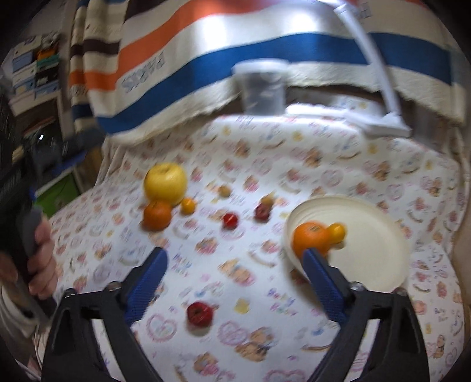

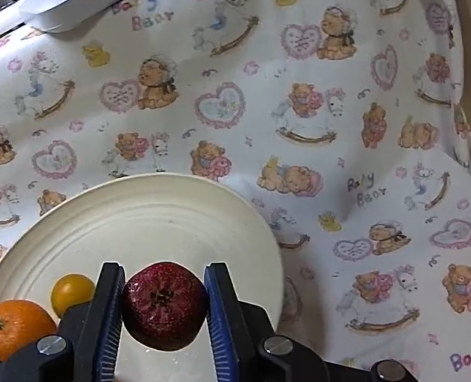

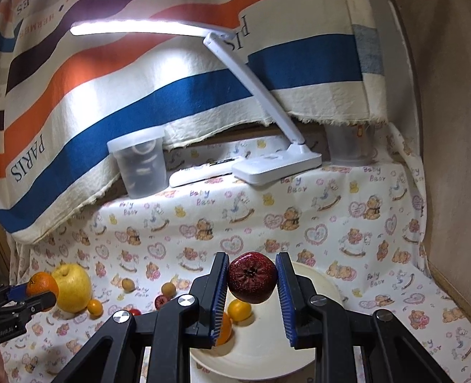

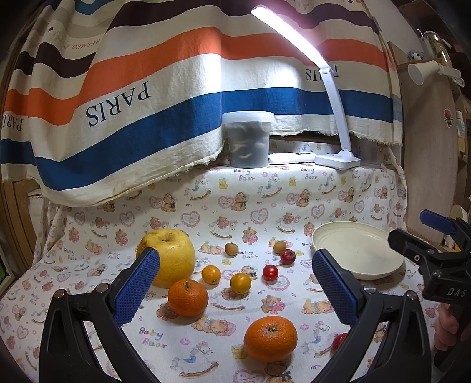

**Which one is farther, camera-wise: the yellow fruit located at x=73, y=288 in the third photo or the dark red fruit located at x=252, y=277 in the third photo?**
yellow fruit

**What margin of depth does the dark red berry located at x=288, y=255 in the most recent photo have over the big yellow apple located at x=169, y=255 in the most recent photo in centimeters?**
6.5

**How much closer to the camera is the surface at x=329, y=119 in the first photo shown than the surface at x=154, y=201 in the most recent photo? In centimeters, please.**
4.6

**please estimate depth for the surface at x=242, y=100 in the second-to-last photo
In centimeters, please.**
38.7

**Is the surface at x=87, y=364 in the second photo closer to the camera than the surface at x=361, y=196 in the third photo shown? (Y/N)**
Y

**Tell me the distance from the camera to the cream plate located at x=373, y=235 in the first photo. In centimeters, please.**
21.5

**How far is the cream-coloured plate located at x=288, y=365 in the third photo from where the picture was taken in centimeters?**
16.2

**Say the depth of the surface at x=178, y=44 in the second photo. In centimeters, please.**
23.3

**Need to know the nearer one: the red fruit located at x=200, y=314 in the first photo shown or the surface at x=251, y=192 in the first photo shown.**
red fruit located at x=200, y=314 in the first photo shown

